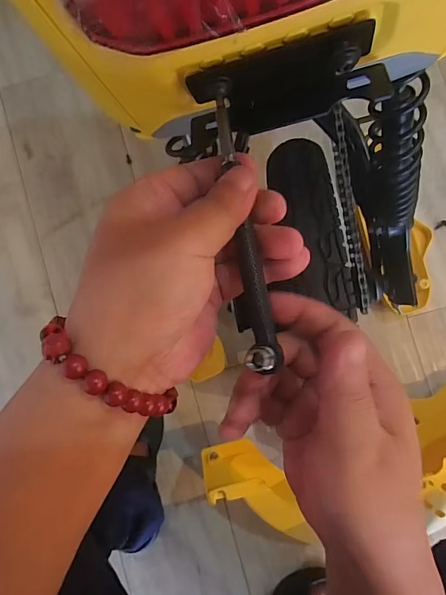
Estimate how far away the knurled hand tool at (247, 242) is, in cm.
20.6
